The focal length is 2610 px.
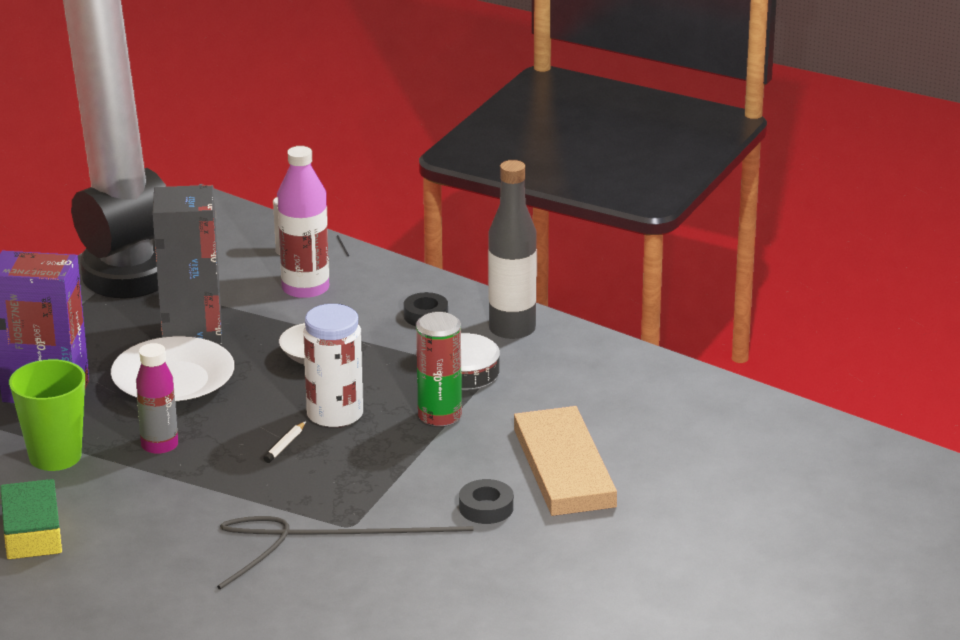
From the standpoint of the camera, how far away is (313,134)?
5165 millimetres

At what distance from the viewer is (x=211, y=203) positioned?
126.52 inches

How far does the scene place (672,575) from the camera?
9.452 ft

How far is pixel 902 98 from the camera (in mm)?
5294

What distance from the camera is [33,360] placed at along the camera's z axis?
124.11 inches

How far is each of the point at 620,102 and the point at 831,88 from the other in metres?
1.206

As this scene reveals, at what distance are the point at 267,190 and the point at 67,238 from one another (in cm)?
40.0

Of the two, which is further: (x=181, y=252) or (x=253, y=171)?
(x=253, y=171)

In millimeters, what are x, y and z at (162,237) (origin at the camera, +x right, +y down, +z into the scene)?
(-390, -101, 3213)

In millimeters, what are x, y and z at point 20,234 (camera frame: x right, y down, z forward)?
(-847, -158, 4819)

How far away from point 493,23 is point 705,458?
8.762 feet

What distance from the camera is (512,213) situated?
10.618 feet

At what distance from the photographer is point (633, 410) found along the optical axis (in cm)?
316.9

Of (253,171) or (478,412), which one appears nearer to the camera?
(478,412)

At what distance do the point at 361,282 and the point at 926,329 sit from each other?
4.665 ft

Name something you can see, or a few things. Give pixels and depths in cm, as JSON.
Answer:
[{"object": "jar", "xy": [333, 365], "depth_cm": 308.6}]

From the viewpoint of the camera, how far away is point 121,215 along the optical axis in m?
3.351

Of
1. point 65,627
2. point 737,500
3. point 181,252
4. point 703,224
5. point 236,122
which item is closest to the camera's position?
point 65,627
